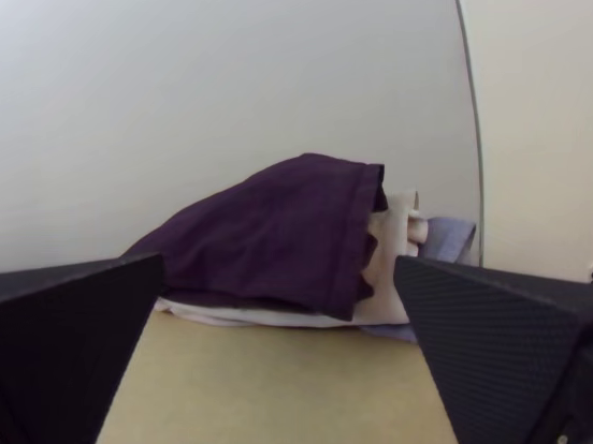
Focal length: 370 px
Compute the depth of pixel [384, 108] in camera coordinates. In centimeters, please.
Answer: about 67.4 cm
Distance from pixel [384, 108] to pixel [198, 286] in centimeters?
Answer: about 50.6 cm
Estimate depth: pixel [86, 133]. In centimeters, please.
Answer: about 59.0 cm
